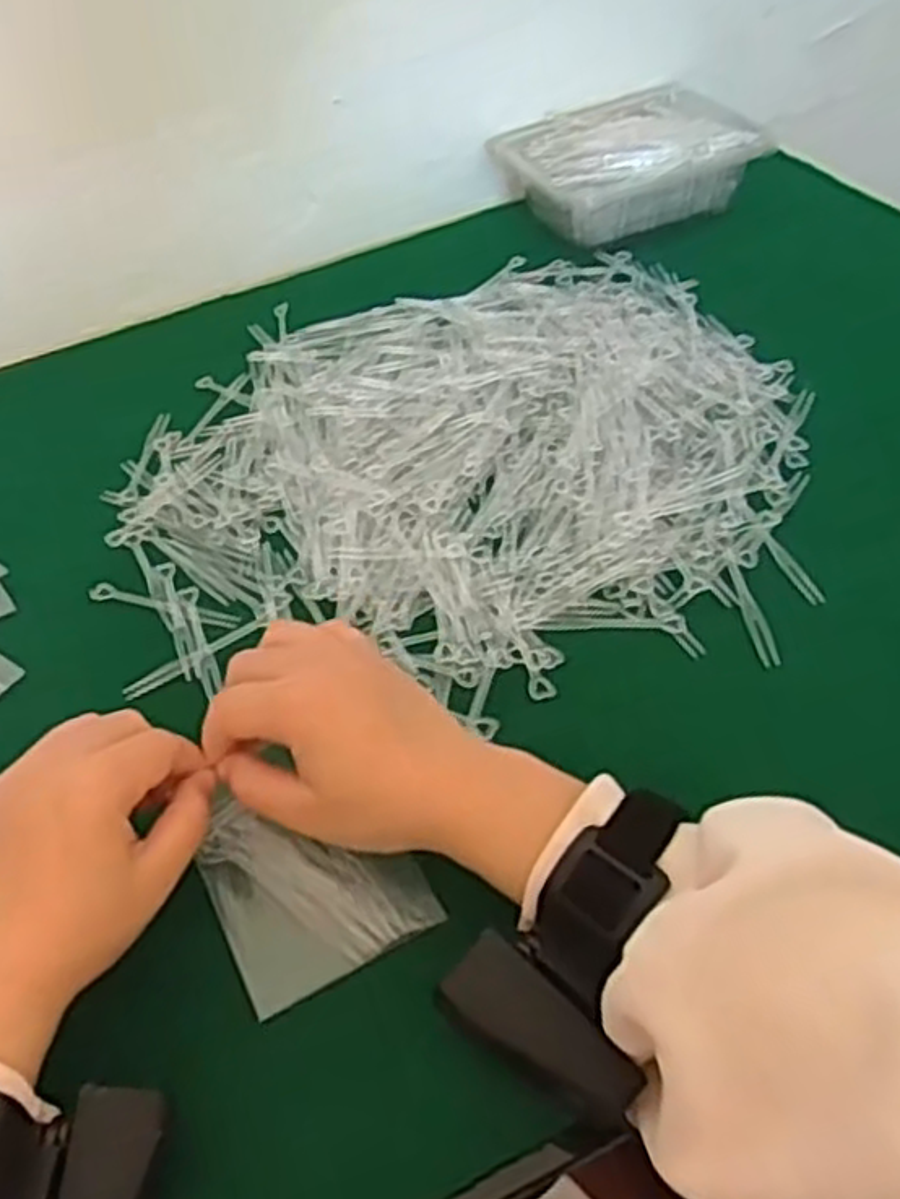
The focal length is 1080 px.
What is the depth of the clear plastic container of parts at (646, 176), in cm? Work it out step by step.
Opposite edges: (522, 197), (756, 125)
True size: about 18.7 cm
Size in pixels = sqrt((756 - 522)^2 + (197 - 125)^2) = 245 px
Distance = focal length * true size / size in pixels = 1080 * 18.7 / 245 = 82.4 cm
